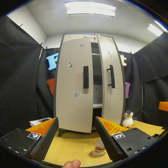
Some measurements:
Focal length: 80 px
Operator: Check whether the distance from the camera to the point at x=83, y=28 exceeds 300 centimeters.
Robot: No
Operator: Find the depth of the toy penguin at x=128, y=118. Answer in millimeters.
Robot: Depth: 568 millimeters.
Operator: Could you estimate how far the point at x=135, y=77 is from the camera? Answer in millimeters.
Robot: Around 1089 millimeters.
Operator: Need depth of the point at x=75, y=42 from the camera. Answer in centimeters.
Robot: I'd say 49.7 centimeters.
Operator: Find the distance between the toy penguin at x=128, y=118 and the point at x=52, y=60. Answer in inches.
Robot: My estimate is 52.1 inches.
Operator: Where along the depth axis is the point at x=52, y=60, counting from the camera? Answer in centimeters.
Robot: Looks like 106.0 centimeters.
